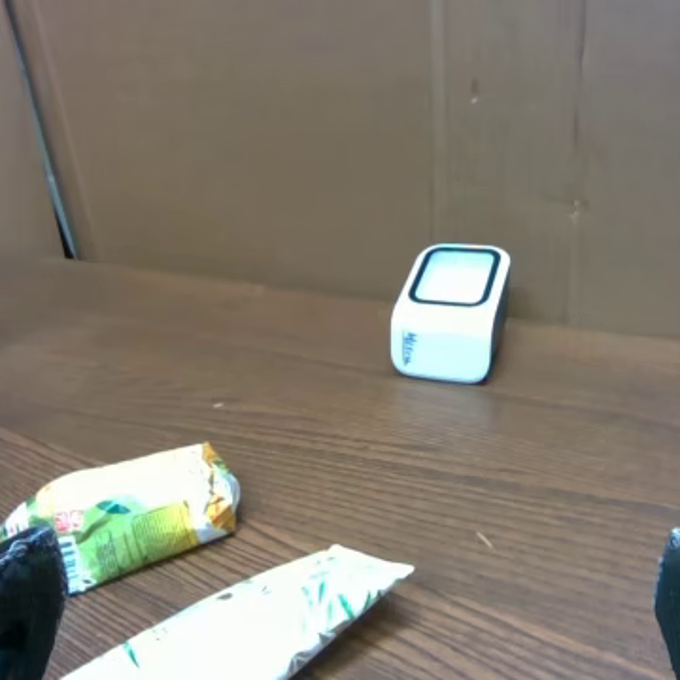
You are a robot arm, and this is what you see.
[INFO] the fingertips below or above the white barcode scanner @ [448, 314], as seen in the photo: Below.
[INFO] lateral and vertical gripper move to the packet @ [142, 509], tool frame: Left 12.3 cm, down 16.2 cm.
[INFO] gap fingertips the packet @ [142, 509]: 28.7 cm.
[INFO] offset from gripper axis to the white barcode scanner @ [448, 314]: Right 7.5 cm, down 12.8 cm.
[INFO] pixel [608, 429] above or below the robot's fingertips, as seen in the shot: Above.
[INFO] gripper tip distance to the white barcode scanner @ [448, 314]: 43.8 cm.
